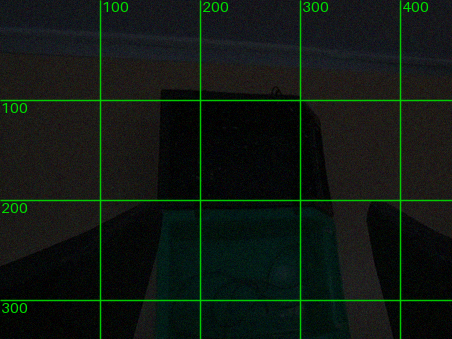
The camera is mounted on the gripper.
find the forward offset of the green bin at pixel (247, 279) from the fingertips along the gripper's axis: The green bin at pixel (247, 279) is 7.5 centimeters ahead.
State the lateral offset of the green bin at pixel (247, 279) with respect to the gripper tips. Just about 2.6 centimeters to the left.
